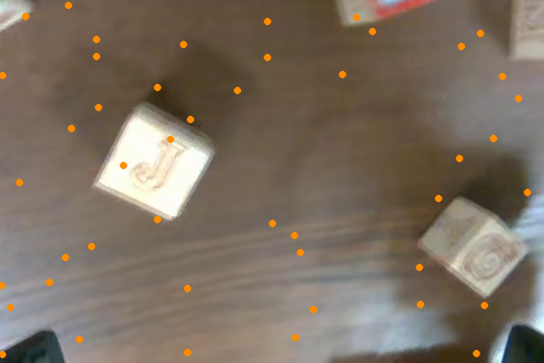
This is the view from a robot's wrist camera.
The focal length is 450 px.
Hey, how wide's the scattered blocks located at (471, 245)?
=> 4.1 cm or so.
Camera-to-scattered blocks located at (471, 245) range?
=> I'd estimate 20.0 cm.
